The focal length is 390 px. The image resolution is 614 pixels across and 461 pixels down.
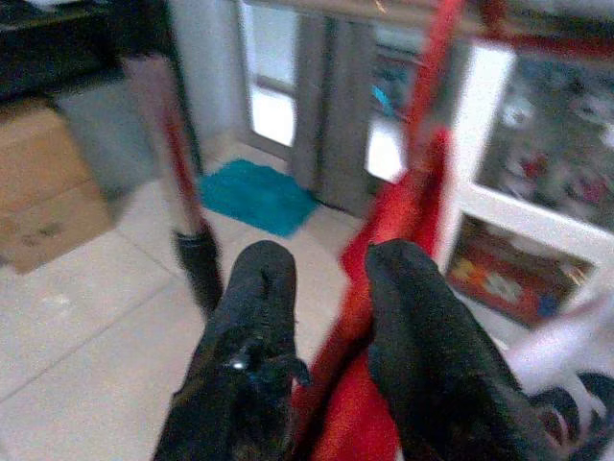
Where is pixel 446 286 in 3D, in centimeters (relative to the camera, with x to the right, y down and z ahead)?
(2.7, 1.2, 7.6)

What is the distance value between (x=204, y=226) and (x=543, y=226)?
59.9 centimetres

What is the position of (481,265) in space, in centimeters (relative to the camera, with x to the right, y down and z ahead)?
(38.9, 8.8, 87.6)

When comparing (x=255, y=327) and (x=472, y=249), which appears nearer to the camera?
(x=255, y=327)

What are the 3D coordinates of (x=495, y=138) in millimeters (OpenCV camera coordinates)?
(313, -146, 649)

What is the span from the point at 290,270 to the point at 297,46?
1037 millimetres

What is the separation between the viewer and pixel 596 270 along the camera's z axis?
648 mm

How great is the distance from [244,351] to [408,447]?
1.30 inches

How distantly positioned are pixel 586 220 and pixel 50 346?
122.6cm

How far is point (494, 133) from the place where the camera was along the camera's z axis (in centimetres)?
64.1

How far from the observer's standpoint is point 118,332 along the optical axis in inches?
40.50

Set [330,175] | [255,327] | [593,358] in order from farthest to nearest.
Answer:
1. [330,175]
2. [593,358]
3. [255,327]

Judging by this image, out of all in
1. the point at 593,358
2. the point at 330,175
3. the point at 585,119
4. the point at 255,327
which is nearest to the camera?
the point at 255,327

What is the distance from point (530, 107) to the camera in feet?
2.03

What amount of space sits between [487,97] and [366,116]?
449 mm

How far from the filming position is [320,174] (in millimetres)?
1194

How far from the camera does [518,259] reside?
2.619 ft

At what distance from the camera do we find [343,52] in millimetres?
951

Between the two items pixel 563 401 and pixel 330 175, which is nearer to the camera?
pixel 563 401

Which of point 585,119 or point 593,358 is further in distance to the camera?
point 585,119

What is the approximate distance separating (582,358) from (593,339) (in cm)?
1.6

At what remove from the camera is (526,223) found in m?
0.67

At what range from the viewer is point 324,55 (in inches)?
38.75
